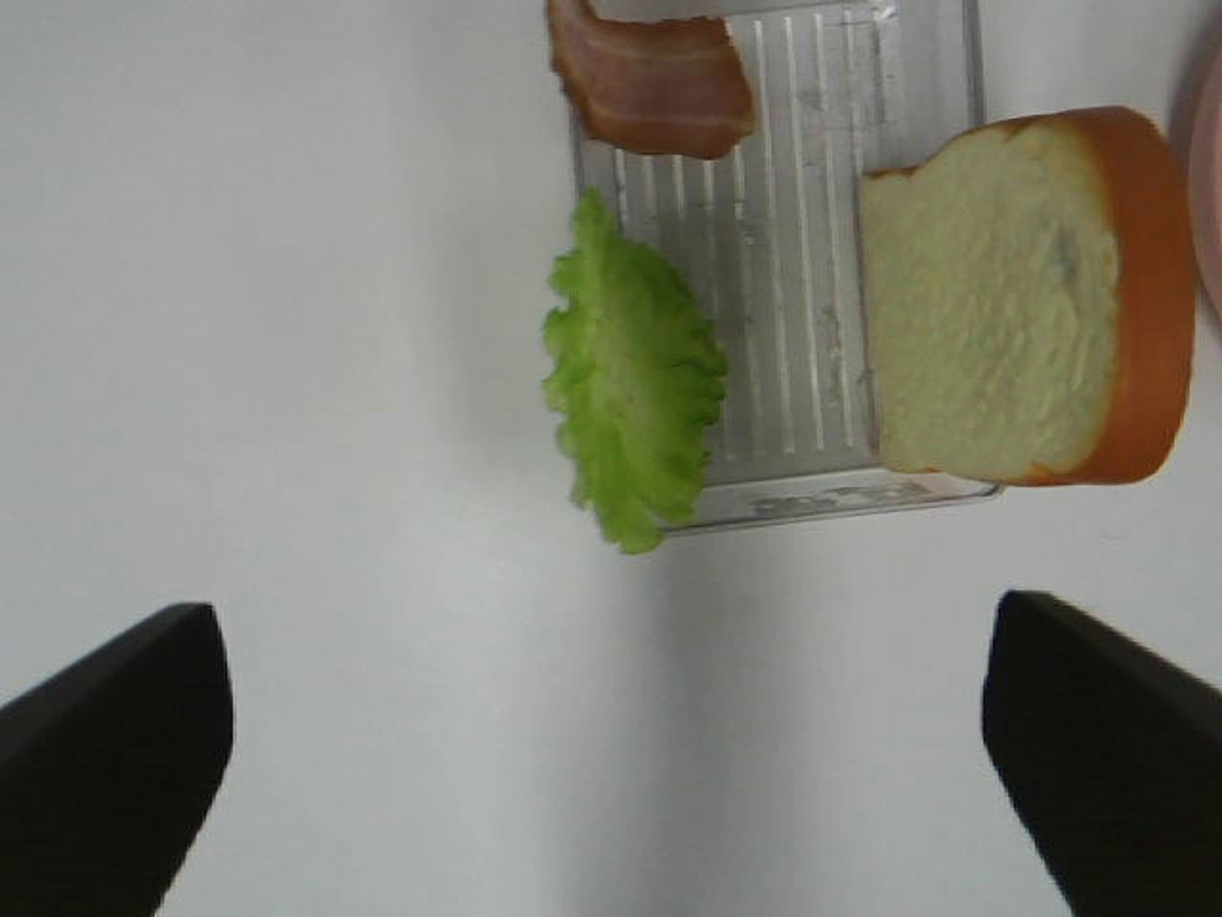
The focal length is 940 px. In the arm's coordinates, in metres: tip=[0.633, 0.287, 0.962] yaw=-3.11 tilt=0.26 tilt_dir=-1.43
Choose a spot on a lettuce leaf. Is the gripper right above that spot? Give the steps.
Lettuce leaf: pixel (634, 386)
Spot straight below the gripper: (611, 464)
Gap right in the picture ≈ 0.008 m
Gap up in the picture ≈ 0.021 m
Picture right, in the arm's axes = (cos(yaw), sin(yaw)) = (cos(-3.11), sin(-3.11)) = (-1.000, -0.032)
Picture up, in the arm's axes = (-sin(yaw), cos(yaw)) = (0.032, -1.000)
Move = gap right * picture right + gap up * picture up = 0.008 * (-1.000, -0.032) + 0.021 * (0.032, -1.000) = (-0.007, -0.021) m
New position = tip + move = (0.633, 0.287) + (-0.007, -0.021) = (0.626, 0.266) m
Distance to move = sqrt((-0.007)^2 + (-0.021)^2) = 0.022 m
Lined up (within 0.02 m)? 0.022 >= 0.02, so no
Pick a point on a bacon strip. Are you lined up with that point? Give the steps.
Bacon strip: pixel (655, 86)
Spot straight below the gripper: (611, 464)
Gap right in the picture ≈ 0.014 m
Gap up in the picture ≈ 0.128 m
Picture right, in the arm's axes = (cos(yaw), sin(yaw)) = (cos(-3.11), sin(-3.11)) = (-1.000, -0.032)
Picture up, in the arm's axes = (-sin(yaw), cos(yaw)) = (0.032, -1.000)
Move = gap right * picture right + gap up * picture up = 0.014 * (-1.000, -0.032) + 0.128 * (0.032, -1.000) = (-0.010, -0.128) m
New position = tip + move = (0.633, 0.287) + (-0.010, -0.128) = (0.623, 0.159) m
Distance to move = sqrt((-0.010)^2 + (-0.128)^2) = 0.128 m
Lined up (within 0.02 m)? 0.128 >= 0.02, so no
